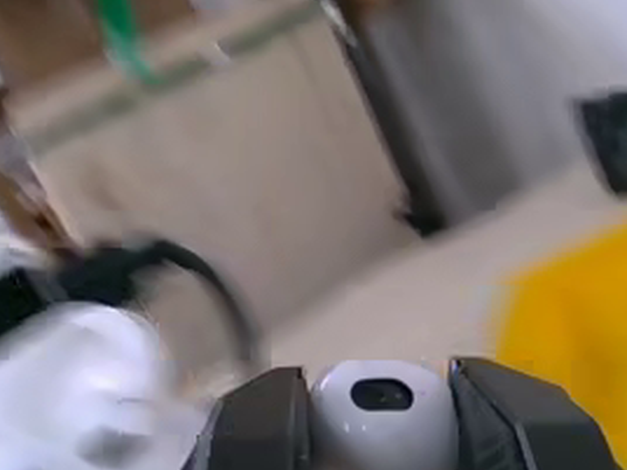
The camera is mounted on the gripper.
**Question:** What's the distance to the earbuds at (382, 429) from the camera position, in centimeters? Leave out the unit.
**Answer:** 9.4

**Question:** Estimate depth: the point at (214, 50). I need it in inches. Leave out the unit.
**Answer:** 43.8

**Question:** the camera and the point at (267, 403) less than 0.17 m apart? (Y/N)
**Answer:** Y

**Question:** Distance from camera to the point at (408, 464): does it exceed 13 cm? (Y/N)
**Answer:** N

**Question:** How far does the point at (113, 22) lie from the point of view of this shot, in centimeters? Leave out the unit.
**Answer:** 109.8

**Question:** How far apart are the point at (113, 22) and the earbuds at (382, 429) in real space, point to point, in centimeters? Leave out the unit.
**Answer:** 106.5

